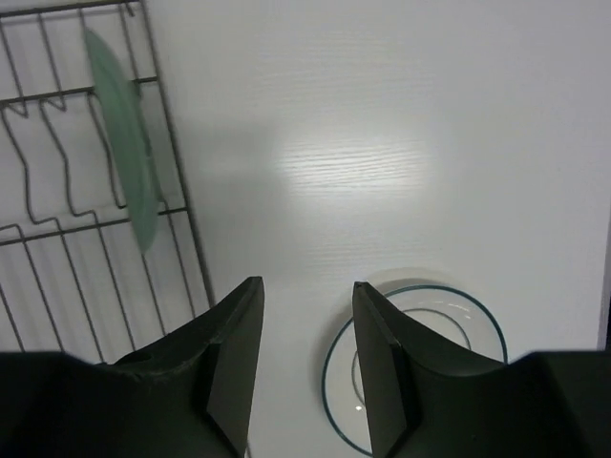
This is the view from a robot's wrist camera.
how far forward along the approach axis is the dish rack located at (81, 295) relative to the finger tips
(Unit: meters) About 0.101 m along the axis.
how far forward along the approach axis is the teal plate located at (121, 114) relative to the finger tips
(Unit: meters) About 0.199 m along the axis.
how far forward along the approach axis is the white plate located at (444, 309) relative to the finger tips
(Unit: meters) About 0.115 m along the axis.
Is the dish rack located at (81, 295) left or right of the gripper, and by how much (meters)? 0.207 m to the left, more or less.
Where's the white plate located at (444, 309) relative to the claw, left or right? Easy: right.
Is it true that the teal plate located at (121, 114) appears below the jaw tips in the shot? No.
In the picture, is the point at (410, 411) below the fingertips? Yes.
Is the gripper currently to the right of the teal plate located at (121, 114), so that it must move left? yes
